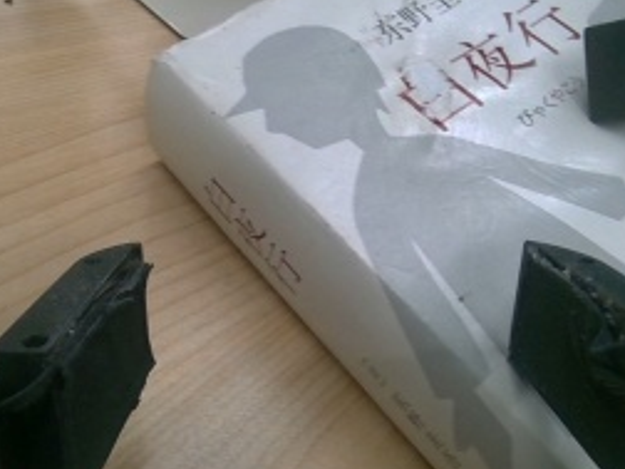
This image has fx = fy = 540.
1. Is point x=16, y=452 more distant from the camera than 0.091 m? (yes/no)
No
2. Compare the depth of point x=177, y=95 and point x=73, y=311. Which is farther?
My answer is point x=177, y=95.
3. Guess how far point x=83, y=375 is from the lens.
That's 0.064 m.
4. ok so point x=68, y=160 and point x=328, y=373, which one is further away from the camera in this shot
Point x=68, y=160, I'd say.
5. From the camera, how far is point x=194, y=366?
Maybe 0.132 m.
6. What's the distance between point x=328, y=373 and point x=68, y=160?
Close to 0.103 m.
